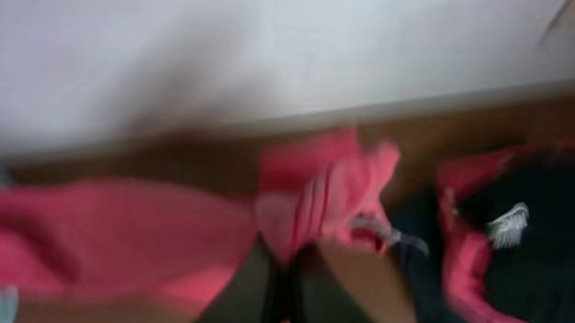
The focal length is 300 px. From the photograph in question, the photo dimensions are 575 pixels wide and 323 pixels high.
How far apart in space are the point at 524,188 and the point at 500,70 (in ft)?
0.778

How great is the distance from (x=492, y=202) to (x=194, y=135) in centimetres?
50.7

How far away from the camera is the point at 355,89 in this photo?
0.506 metres

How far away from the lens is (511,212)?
31.6 cm

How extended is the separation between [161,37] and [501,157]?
0.473 meters

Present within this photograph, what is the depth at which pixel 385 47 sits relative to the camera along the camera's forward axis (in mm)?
420

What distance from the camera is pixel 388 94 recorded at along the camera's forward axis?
1.712 ft

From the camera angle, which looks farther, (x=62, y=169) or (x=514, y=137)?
(x=62, y=169)

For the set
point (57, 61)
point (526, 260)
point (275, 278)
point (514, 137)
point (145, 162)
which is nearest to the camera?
point (275, 278)

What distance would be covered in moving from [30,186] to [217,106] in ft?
1.529

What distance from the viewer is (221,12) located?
14.20 inches

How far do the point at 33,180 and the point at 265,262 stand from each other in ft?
2.601

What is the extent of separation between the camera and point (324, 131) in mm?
548

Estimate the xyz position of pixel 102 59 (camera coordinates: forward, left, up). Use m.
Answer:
(0.426, 0.269, 0.149)

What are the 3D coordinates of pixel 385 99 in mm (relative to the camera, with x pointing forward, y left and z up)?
(533, -175, 111)

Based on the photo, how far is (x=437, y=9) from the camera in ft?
1.198

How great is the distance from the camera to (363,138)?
0.527m

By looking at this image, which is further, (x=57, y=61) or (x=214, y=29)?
(x=57, y=61)

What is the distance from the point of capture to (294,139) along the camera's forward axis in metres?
0.554

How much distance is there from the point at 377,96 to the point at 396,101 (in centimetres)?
4.0

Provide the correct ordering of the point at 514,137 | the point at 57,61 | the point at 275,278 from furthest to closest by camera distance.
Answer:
the point at 514,137, the point at 57,61, the point at 275,278

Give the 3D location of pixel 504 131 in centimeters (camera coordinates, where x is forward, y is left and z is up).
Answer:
(48.3, -35.2, 4.8)

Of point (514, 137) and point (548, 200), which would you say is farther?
point (514, 137)
